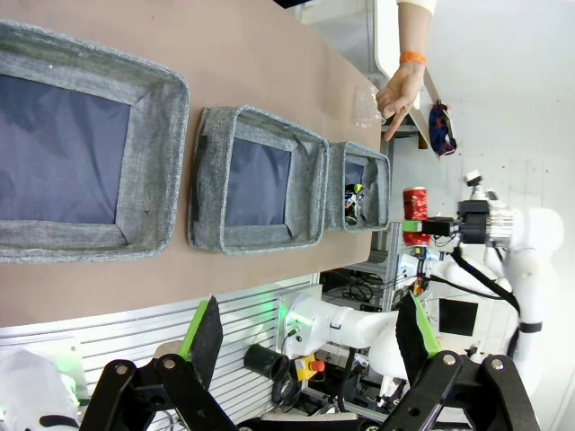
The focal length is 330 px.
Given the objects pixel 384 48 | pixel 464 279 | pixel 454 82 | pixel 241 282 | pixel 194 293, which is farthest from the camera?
pixel 454 82

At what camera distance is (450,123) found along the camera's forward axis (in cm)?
250.4

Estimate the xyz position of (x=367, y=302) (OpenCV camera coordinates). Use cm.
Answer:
(53.8, 57.3, 221.5)

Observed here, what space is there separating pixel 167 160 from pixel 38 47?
0.217 m

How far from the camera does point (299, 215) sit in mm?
692

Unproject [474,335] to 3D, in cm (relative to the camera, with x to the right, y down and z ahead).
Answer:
(201.2, 125.8, 304.6)

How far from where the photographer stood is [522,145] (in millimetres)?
2704

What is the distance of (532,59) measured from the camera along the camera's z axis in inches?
74.20

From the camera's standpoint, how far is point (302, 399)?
1100mm

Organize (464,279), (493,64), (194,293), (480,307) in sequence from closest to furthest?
(194,293)
(464,279)
(493,64)
(480,307)

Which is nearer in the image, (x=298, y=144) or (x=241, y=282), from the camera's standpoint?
(x=241, y=282)

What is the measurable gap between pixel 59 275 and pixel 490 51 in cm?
291.3

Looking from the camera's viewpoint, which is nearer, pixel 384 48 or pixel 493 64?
pixel 384 48

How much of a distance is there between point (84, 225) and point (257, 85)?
0.400 m

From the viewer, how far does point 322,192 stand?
0.674 m

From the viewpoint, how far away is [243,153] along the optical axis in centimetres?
56.7

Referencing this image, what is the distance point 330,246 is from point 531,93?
302.7 centimetres

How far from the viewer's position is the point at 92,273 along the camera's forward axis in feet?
1.217

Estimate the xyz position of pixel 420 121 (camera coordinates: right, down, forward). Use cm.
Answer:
(96.4, -74.0, 223.3)

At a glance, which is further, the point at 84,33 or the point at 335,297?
the point at 335,297

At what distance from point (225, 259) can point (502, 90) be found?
3.250 meters

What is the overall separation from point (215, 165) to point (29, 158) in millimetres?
256

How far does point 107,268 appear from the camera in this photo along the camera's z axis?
1.280 ft
